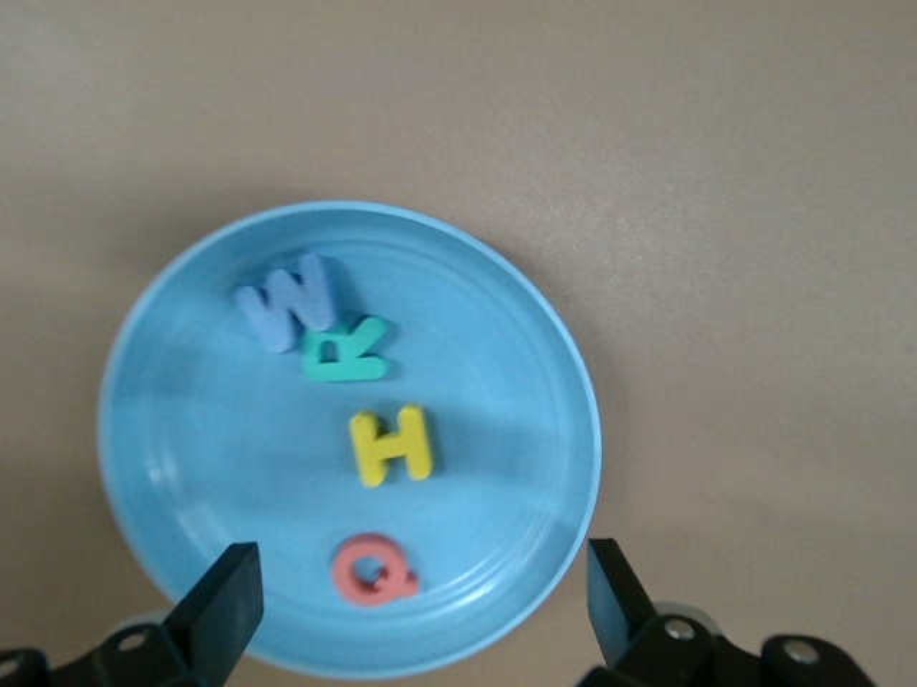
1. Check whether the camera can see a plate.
yep
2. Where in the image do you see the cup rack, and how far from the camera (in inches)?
I don't see any cup rack in this image.
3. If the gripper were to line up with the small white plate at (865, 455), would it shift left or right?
The camera can't see the small white plate from here.
